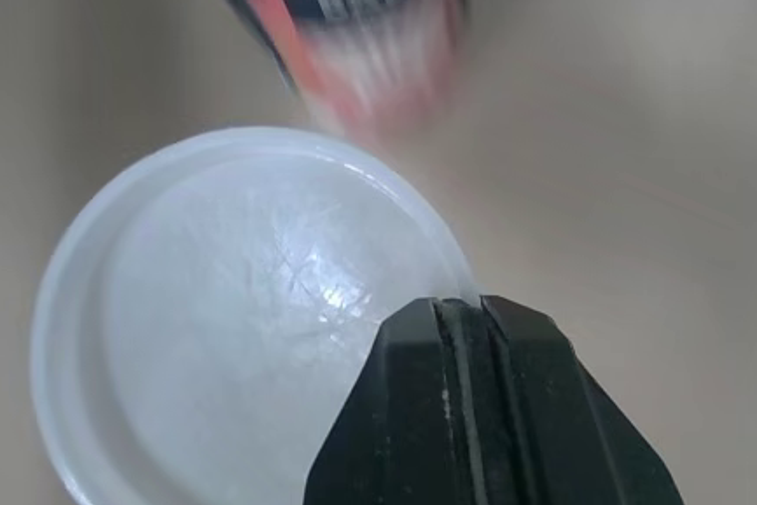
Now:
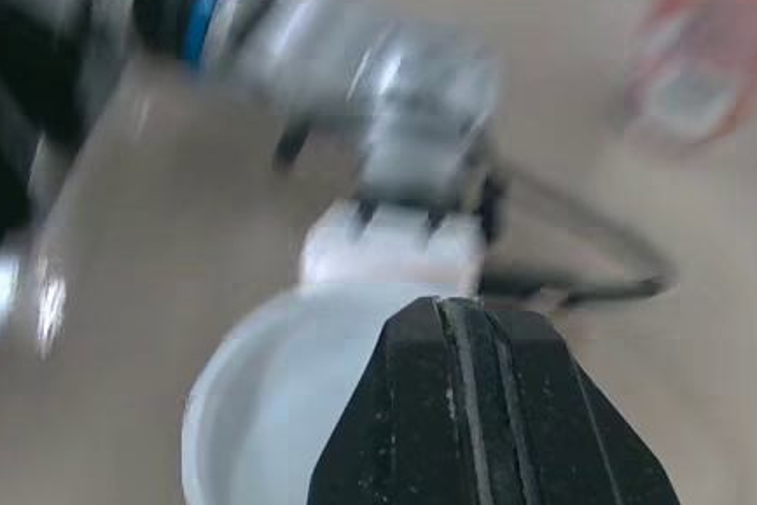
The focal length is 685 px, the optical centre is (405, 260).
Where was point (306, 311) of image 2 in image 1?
moved
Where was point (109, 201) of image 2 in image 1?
out of view
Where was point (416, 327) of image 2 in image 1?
on the gripper
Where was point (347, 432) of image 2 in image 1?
on the gripper
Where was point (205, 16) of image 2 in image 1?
out of view
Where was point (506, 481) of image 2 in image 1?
on the gripper
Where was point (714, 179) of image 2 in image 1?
out of view
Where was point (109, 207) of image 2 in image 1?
out of view
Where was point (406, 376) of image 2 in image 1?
on the gripper
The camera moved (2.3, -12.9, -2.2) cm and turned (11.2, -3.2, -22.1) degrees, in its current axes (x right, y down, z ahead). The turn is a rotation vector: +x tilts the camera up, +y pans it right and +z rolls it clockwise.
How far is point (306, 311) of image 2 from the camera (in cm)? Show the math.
Same point in image 1: it moved, so can't triangulate
Depth by eye ≈ 11.7 cm
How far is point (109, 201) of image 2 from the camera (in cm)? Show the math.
Same point in image 1: out of view, so can't triangulate
Depth by eye ≈ 32.8 cm
